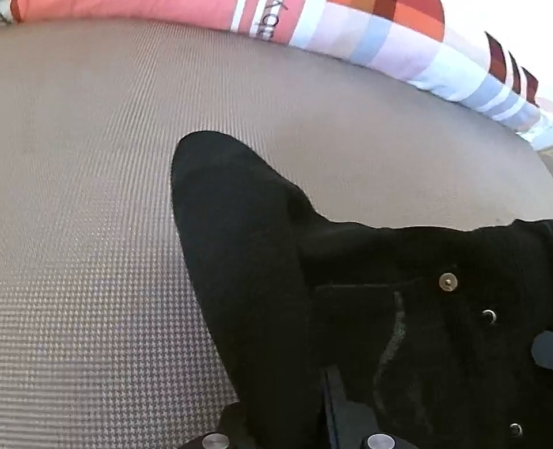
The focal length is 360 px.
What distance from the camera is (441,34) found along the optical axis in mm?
395

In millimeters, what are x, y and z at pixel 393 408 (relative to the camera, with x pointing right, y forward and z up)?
(52, 136, -81)

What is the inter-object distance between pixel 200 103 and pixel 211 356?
213mm

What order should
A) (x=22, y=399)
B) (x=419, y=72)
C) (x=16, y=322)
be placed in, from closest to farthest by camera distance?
(x=22, y=399)
(x=16, y=322)
(x=419, y=72)

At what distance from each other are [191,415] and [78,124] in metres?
0.222

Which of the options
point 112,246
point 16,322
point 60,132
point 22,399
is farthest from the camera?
point 60,132

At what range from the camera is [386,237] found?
0.584 feet

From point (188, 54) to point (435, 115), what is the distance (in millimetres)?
331

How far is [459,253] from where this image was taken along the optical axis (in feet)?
0.532

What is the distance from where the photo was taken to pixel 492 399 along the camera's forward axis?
13.5 cm

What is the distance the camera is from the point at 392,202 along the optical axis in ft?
0.941

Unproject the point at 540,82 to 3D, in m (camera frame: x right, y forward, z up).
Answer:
(0.540, 0.551, 0.328)

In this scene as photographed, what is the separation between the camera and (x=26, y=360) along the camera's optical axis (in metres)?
0.133

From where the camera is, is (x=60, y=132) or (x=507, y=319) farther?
(x=60, y=132)

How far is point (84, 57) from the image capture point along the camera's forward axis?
292 millimetres

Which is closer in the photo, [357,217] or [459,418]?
[459,418]

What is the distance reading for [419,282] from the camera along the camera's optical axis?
16.6 centimetres

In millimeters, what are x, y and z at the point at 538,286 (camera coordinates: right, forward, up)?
(134, 143, -26)

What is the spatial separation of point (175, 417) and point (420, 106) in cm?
47.1

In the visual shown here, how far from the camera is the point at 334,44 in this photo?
410mm

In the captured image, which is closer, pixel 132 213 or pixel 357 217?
pixel 132 213

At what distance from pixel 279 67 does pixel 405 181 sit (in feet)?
0.626

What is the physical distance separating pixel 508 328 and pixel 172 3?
44.6 centimetres
